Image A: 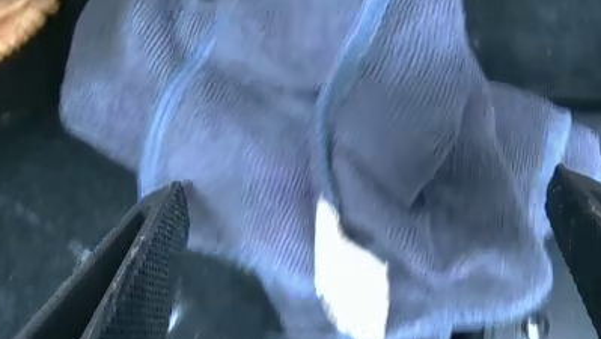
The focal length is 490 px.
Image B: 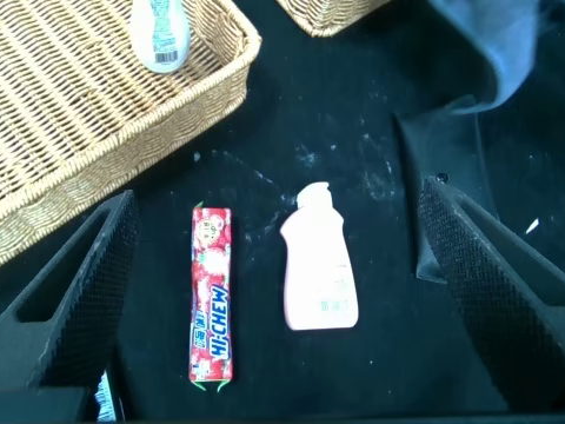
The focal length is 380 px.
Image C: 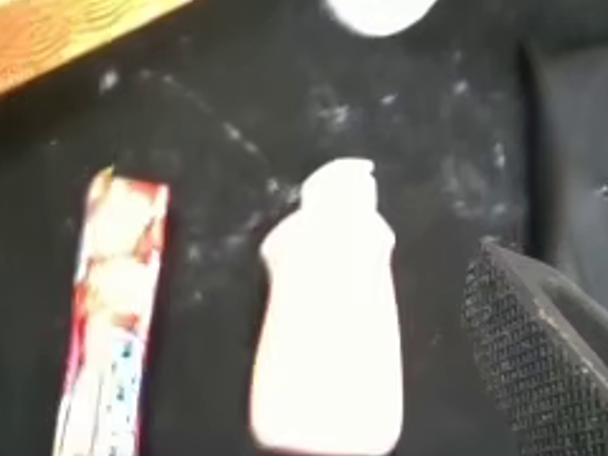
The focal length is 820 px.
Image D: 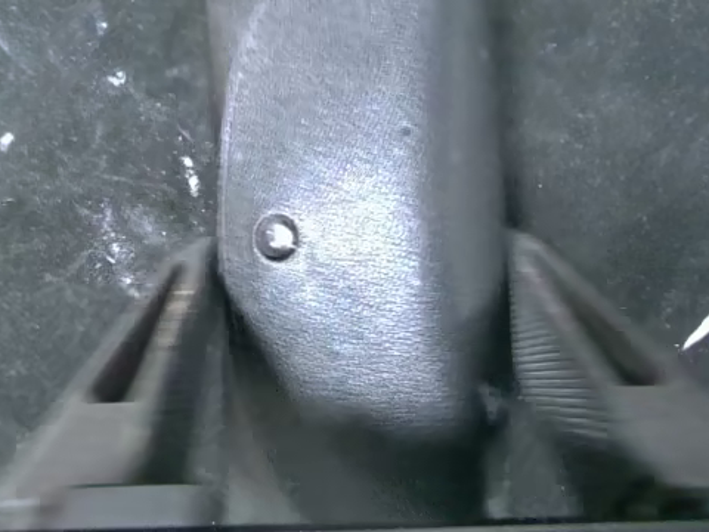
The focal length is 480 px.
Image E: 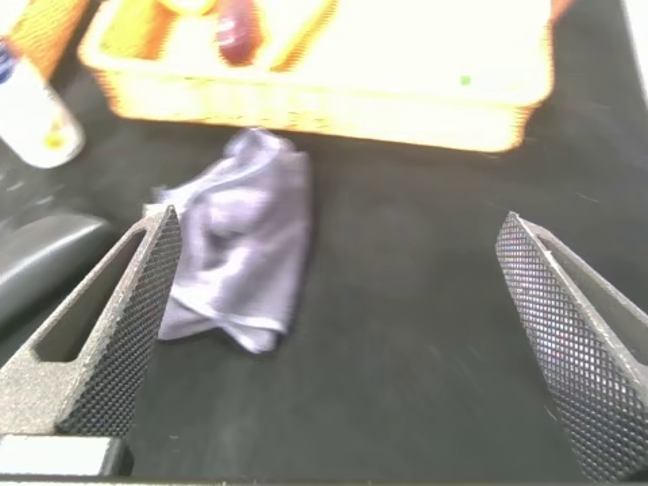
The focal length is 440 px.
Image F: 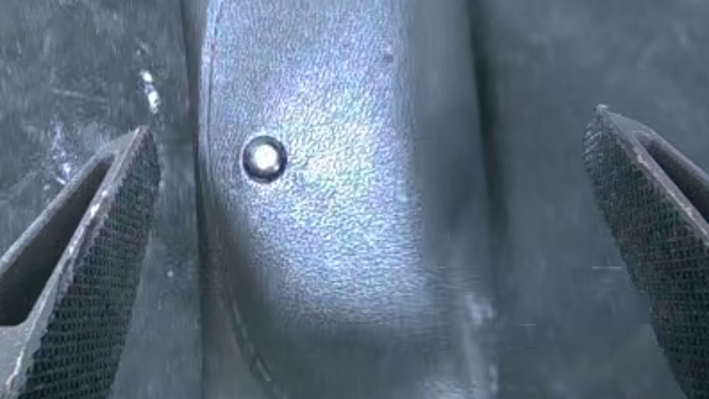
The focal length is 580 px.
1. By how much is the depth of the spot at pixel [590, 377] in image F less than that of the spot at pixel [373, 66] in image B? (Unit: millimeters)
234
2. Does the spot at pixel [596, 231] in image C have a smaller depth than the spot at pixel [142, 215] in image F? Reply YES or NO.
NO
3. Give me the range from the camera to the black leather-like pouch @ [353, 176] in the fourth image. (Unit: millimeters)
97
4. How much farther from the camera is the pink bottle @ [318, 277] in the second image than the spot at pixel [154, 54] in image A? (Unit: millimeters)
149
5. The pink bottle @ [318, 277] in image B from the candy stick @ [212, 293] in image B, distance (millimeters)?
79
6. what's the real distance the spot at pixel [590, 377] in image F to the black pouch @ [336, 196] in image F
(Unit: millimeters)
94
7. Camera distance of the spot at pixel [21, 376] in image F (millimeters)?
68
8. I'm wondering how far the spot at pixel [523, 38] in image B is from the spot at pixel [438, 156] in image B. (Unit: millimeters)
102
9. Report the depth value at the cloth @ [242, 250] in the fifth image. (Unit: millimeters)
320
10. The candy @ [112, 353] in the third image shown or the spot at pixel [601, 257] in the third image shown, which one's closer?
candy @ [112, 353] in the third image shown
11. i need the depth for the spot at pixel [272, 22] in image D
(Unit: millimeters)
102
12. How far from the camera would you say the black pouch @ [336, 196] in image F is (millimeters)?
124
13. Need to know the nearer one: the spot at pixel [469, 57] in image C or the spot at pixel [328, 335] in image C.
spot at pixel [328, 335] in image C
